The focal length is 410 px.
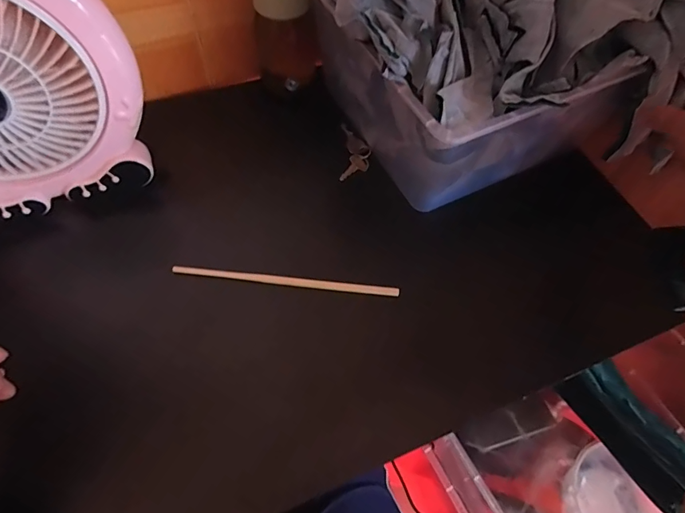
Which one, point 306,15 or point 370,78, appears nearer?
point 370,78

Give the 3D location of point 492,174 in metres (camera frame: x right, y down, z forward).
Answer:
(0.170, -0.093, 0.459)

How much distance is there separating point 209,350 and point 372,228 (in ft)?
1.02

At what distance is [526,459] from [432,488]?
0.14 m

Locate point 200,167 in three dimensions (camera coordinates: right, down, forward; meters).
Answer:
(-0.169, -0.106, 0.484)

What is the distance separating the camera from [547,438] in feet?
1.77

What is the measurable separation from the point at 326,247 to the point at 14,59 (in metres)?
0.41

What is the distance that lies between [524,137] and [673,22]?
0.471ft

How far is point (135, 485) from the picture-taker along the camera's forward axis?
394 millimetres

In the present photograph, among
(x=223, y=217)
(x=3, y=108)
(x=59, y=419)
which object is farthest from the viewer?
(x=223, y=217)

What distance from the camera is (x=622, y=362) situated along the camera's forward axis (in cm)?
56.2

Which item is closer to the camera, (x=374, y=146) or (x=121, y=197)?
(x=121, y=197)

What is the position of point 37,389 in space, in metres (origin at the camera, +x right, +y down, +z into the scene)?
(-0.322, 0.141, 0.429)

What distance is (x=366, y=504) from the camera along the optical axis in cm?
46.0

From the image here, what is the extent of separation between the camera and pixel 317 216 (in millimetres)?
614

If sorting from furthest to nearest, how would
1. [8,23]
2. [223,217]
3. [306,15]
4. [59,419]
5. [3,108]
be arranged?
[223,217] → [306,15] → [59,419] → [3,108] → [8,23]

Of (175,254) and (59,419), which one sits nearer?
(59,419)

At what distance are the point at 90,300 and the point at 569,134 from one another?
1.924ft

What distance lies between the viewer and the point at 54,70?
0.34m

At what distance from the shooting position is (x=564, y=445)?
0.53 m

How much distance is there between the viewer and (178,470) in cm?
40.7

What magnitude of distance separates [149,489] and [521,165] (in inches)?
20.62

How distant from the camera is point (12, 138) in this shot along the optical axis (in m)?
0.37
